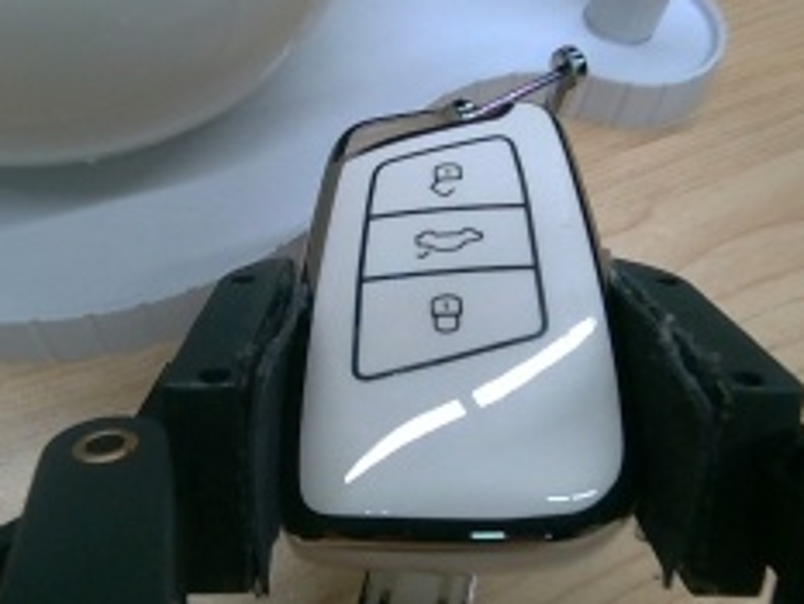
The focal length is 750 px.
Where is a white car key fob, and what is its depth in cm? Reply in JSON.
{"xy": [457, 436], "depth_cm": 8.1}
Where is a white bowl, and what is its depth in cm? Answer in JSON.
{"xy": [25, 15], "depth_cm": 10.5}
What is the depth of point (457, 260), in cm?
9.5
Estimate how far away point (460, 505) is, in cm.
7.7
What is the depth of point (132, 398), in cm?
15.1
